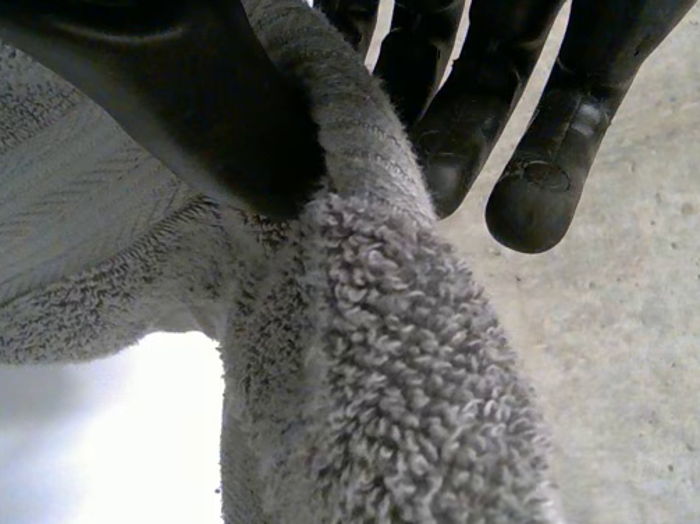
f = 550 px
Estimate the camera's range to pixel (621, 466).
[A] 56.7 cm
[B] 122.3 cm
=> [A]
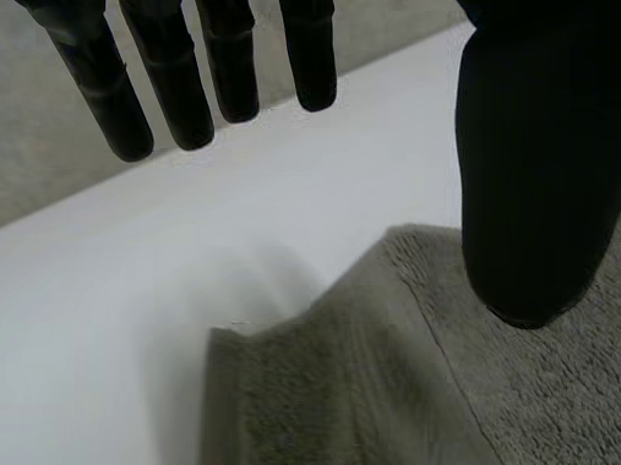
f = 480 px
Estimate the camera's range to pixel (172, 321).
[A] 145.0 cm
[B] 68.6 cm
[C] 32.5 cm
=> [C]
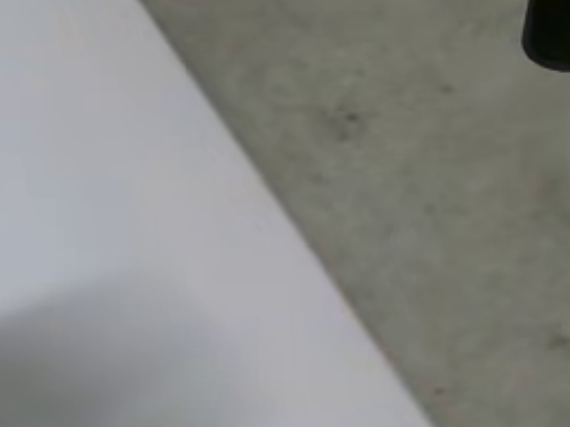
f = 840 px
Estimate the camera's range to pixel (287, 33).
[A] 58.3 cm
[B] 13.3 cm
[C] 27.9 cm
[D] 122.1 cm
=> [A]
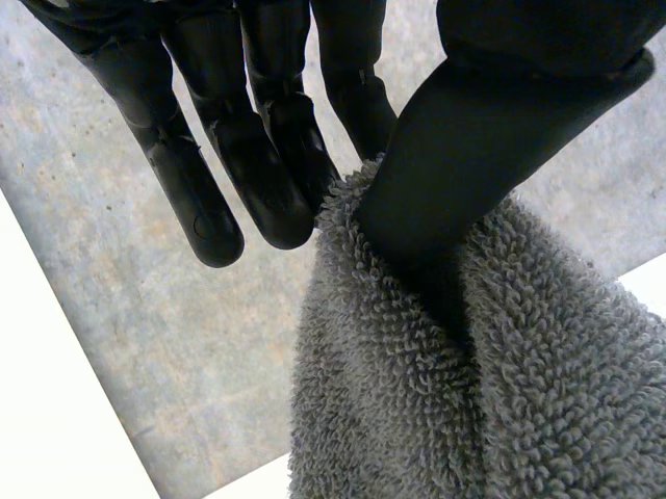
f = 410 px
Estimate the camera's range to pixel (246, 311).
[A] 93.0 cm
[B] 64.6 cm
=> [B]
